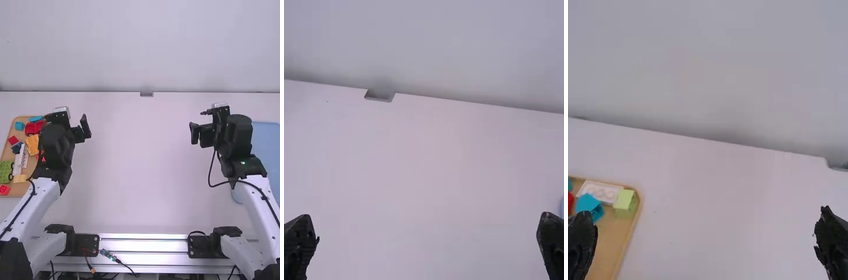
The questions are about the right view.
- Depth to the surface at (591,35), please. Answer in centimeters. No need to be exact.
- ~40cm.
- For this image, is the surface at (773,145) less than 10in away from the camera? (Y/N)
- N.
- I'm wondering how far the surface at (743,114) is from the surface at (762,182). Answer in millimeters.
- ~141mm.
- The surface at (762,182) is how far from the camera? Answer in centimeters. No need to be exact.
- ~42cm.
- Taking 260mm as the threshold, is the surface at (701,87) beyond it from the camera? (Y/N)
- Y.
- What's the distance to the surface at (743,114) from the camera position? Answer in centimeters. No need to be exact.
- ~47cm.
